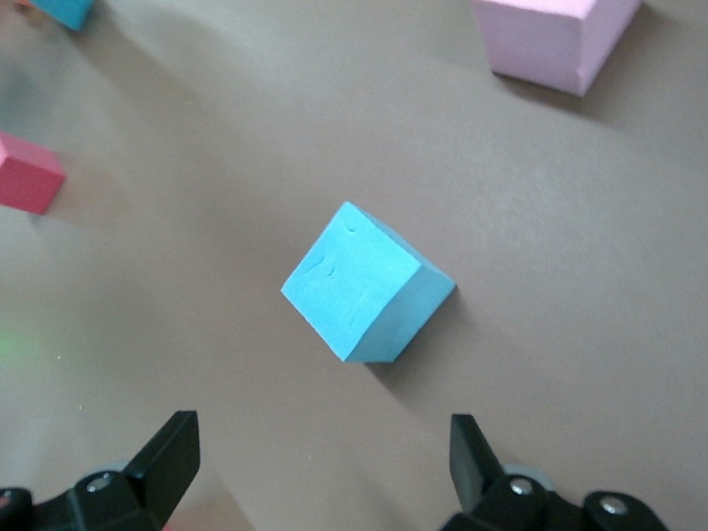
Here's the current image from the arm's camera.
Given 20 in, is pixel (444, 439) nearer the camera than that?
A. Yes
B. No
A
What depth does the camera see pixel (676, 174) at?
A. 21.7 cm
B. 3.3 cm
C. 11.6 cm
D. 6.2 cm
A
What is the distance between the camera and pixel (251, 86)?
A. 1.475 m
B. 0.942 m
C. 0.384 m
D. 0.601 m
C
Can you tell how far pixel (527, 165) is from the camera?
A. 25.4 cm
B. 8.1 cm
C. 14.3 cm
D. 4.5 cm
A
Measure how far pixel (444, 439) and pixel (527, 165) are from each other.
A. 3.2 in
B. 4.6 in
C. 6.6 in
C
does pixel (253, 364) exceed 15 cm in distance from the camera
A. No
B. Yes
B
